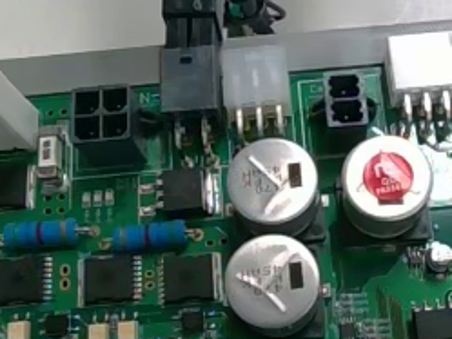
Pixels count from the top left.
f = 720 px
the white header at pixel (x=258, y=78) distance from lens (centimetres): 15.2
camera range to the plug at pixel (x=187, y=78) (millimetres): 148
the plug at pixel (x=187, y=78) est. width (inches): 0.5
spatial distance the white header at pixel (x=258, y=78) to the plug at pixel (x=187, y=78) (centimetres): 1.5
